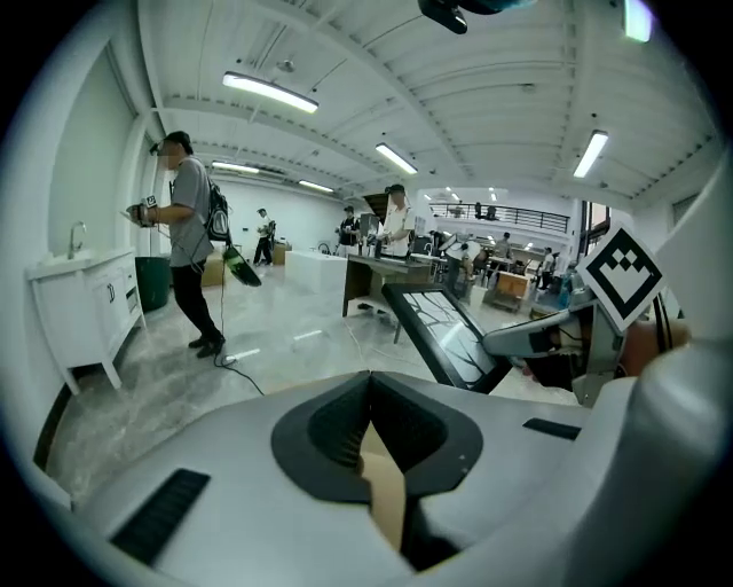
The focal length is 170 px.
the spot at pixel [262, 266] distance from lens (metres): 4.6
spatial distance the spot at pixel [262, 266] to the spot at pixel [339, 346] (metres): 4.4
distance the spot at pixel [288, 383] to the spot at pixel [502, 389] (metres): 1.6
proximity winner the spot at pixel [414, 367] vs the spot at pixel [288, 383]: spot at pixel [288, 383]
the spot at pixel [339, 346] z distance from camera (metres): 1.5
the spot at pixel [502, 389] depth from viewpoint (metres): 1.1
